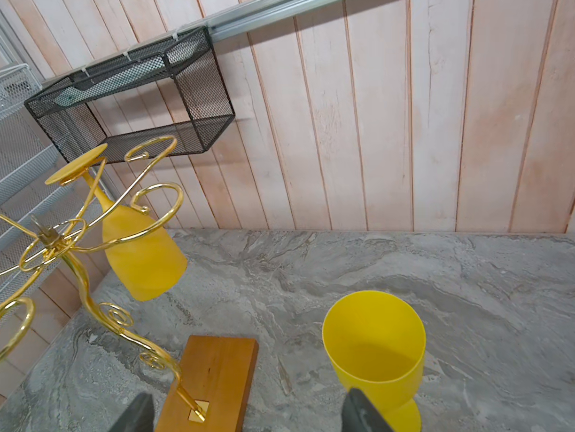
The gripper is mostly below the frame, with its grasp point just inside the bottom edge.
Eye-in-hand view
> Looking at this photo, what's the depth of the yellow cup at pixel <375, 336>?
Approx. 32.6 cm.
> Is the yellow cup at pixel <375, 336> on the left or right of the gripper as seen in the photo?
Right.
